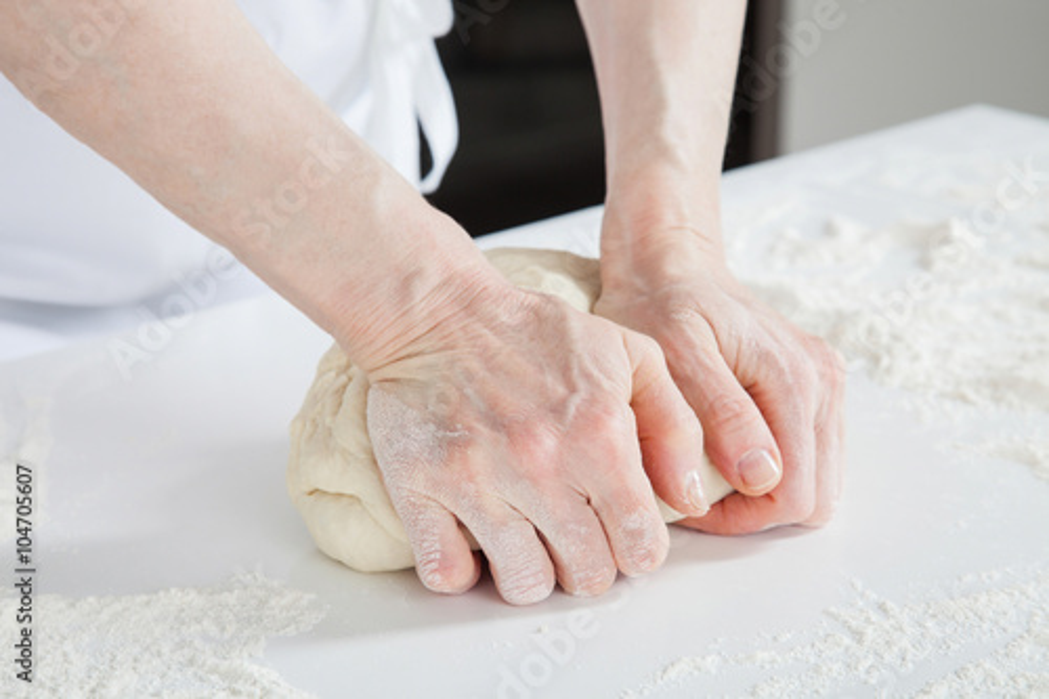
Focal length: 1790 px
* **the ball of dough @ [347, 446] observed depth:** 68.7 cm.
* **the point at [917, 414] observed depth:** 77.6 cm.
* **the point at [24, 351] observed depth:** 84.2 cm.
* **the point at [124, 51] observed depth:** 60.5 cm.
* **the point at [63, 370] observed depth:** 81.7 cm.
